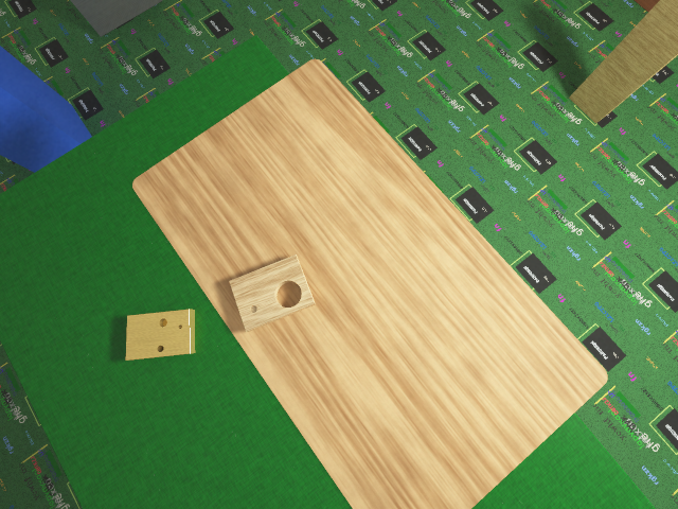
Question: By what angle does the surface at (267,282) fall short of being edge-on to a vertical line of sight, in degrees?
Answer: 90°

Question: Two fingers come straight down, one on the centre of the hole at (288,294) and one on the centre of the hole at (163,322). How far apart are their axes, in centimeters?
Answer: 18 cm

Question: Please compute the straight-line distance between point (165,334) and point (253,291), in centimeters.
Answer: 13 cm

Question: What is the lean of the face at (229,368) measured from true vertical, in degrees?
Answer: 90°

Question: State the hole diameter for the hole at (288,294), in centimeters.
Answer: 4 cm

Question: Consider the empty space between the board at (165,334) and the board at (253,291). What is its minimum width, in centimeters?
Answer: 6 cm

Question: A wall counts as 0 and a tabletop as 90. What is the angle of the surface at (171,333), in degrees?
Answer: 90°

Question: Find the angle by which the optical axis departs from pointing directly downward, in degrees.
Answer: 13°

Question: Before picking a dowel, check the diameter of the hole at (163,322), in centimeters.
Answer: 1 cm

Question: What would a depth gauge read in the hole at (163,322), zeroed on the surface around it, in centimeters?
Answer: 1 cm

